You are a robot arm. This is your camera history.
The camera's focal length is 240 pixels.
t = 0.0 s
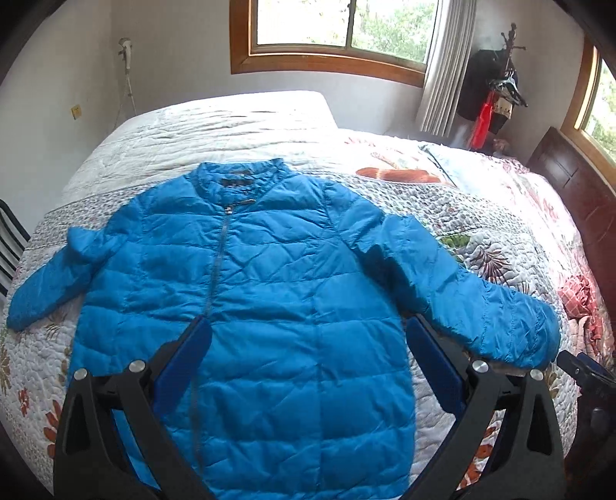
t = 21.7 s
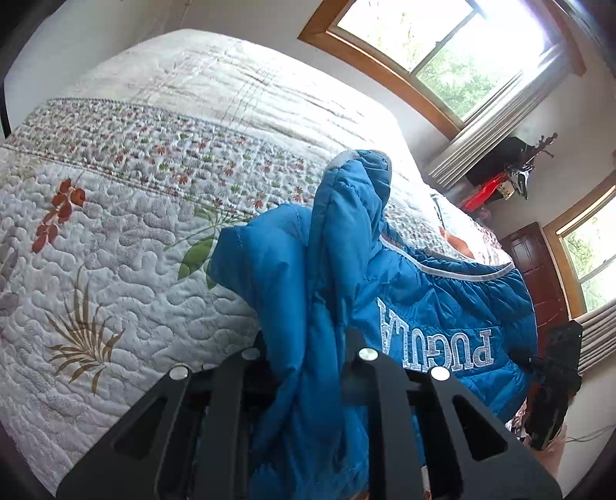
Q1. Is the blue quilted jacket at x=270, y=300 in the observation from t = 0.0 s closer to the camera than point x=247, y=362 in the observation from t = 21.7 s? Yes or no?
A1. no

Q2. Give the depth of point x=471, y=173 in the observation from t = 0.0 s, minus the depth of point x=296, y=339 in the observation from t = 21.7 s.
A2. 96.5 centimetres

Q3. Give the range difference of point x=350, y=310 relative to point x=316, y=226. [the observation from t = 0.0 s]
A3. -8.5 centimetres

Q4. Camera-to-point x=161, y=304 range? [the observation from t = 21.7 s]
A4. 17.8 centimetres

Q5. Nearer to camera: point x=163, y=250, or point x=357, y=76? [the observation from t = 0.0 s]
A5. point x=163, y=250

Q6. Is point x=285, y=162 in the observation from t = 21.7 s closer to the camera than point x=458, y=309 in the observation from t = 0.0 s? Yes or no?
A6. no

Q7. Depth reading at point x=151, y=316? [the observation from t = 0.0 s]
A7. 23.6 centimetres

